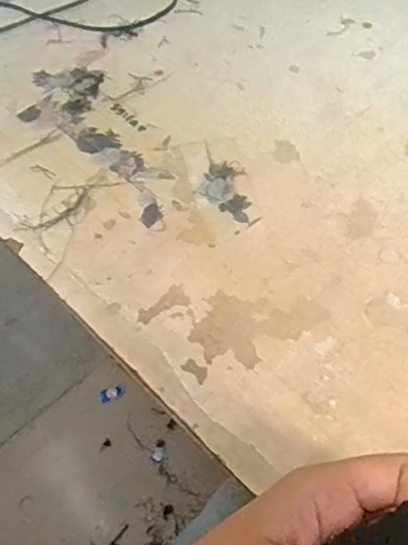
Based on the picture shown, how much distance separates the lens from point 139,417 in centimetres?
116.7

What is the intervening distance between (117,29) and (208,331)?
349 mm

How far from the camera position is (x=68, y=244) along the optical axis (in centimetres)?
42.4

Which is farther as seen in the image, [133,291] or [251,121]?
[251,121]

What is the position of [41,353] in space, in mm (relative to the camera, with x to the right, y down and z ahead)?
(-301, 150, 1062)

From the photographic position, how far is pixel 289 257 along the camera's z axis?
40.0 cm

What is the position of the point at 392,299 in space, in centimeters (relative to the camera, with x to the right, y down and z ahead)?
(12.7, 1.8, 37.4)

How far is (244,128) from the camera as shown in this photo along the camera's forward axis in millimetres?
475

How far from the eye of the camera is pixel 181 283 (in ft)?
1.298

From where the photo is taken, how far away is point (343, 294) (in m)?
0.379

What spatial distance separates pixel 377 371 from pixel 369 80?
0.280 m

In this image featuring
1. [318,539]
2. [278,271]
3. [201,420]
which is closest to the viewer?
[318,539]

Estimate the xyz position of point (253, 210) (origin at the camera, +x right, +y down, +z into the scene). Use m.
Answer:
(0.038, -0.048, 0.427)

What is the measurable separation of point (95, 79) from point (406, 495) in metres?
0.446

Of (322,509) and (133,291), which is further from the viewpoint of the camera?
(133,291)

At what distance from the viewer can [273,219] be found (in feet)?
1.382

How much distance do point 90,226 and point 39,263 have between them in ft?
0.153

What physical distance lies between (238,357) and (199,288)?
58 mm

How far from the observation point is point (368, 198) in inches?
16.70

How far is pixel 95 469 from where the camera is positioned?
3.830 ft

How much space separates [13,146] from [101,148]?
0.251ft

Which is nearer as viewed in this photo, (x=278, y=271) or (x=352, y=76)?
(x=278, y=271)

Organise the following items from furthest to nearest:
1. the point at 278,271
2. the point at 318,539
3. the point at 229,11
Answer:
the point at 229,11 > the point at 278,271 > the point at 318,539
